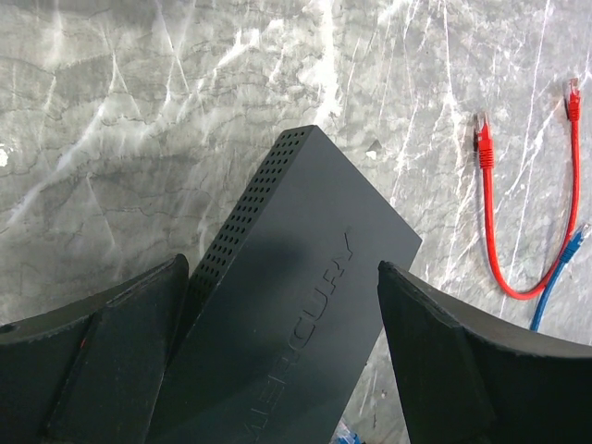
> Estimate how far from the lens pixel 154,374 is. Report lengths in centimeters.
Around 11.7 cm
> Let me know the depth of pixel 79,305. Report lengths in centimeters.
Around 9.3 cm
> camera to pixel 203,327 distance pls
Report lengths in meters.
Around 0.128 m
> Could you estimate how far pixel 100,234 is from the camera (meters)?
Around 0.134 m
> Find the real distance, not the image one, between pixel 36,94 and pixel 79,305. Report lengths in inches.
Around 3.0 in
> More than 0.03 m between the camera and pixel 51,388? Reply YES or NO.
YES
